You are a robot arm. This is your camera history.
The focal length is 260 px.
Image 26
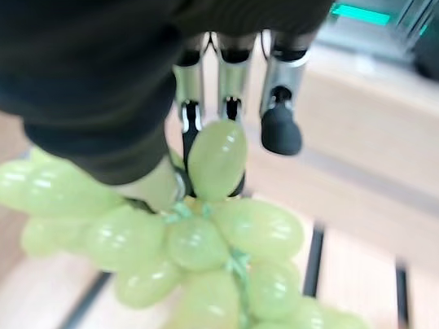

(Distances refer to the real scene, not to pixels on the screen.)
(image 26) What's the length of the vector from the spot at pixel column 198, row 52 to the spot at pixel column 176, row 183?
6 centimeters
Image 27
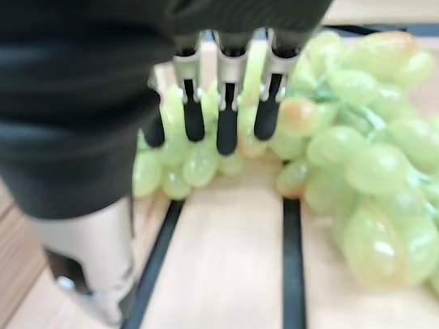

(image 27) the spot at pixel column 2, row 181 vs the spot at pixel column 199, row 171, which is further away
The spot at pixel column 199, row 171
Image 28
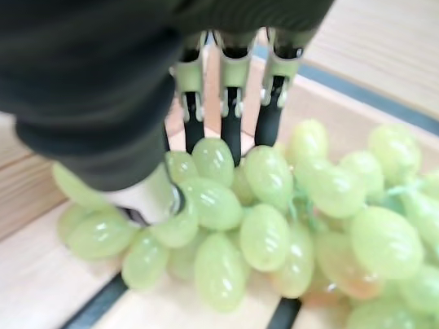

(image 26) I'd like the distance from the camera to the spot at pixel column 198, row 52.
12 centimeters
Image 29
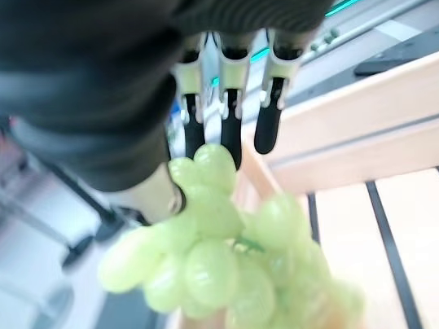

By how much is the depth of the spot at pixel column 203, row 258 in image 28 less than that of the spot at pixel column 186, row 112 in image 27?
4 centimeters
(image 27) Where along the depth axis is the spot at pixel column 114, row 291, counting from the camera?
7 centimeters
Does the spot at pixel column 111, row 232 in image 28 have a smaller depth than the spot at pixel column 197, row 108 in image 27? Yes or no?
Yes
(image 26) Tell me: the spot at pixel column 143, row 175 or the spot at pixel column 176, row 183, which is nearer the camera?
The spot at pixel column 143, row 175
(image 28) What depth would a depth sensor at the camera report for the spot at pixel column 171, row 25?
5 centimeters
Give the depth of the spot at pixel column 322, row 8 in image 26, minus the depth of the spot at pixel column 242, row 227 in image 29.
-6 centimeters
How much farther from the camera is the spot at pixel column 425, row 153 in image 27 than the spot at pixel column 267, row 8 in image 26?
7 centimeters
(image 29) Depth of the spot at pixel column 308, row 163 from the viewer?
35 centimeters
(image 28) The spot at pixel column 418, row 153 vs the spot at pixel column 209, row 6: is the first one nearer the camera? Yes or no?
No
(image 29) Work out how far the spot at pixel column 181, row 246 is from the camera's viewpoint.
12 centimeters
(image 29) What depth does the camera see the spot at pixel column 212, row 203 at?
12 centimeters
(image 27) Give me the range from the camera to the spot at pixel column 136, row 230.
16 centimeters
